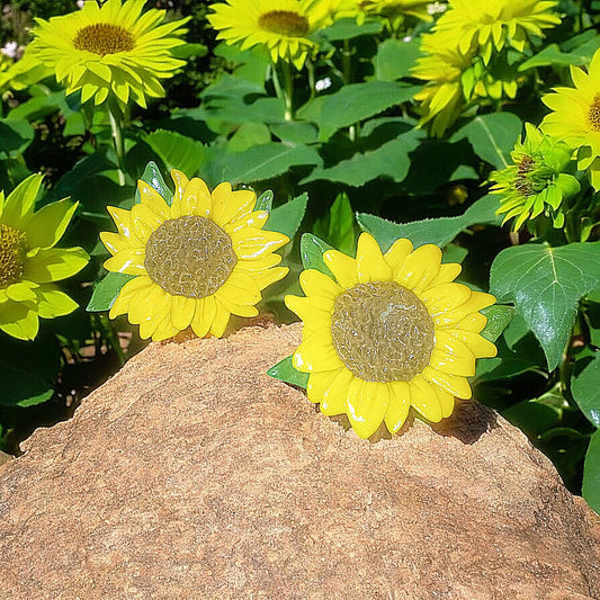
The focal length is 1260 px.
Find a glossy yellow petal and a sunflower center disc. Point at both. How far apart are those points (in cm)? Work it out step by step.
Glossy yellow petal: at (366, 405), depth ≈ 19.3 cm
Sunflower center disc: at (382, 332), depth ≈ 19.5 cm
Difference in the image plane ≈ 1.1 cm
Depth difference = 19.5 - 19.3 = 0.2 cm
Total distance = √(difference in the image plane² + depth difference²) = √(1.1² + 0.2²) = 1.1 cm
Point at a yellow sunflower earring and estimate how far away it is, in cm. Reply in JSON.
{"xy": [386, 334], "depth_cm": 19.5}
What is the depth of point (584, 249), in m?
0.23
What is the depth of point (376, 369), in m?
0.20
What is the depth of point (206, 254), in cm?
21.6
